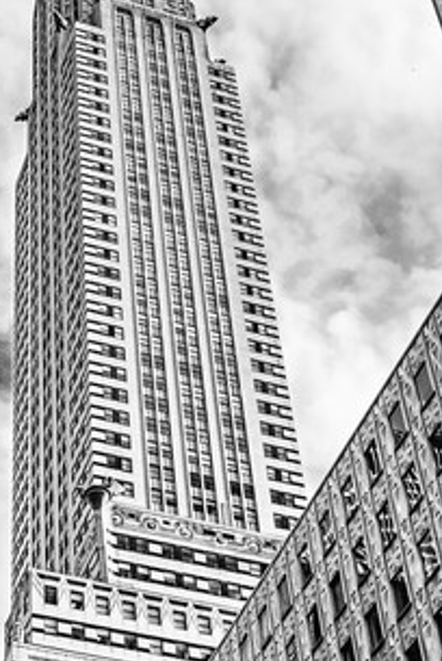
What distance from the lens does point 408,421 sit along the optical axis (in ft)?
187

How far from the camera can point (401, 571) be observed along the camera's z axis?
54914mm

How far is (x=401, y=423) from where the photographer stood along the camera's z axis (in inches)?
2268

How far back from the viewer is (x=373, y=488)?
2308 inches

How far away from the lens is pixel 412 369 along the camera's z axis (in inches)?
2279

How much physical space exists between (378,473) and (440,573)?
23.0 ft

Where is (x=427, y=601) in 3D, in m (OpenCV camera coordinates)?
(7.35, 9.62, 52.68)

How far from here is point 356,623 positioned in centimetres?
5727

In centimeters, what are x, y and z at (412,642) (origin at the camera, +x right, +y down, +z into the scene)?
(688, 1119, 5314)

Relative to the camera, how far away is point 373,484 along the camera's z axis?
58.8 metres

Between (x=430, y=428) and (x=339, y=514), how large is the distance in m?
7.39

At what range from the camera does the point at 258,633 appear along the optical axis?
2614 inches

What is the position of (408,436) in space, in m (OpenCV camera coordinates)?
(7.15, 4.06, 56.85)

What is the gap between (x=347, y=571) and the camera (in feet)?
194
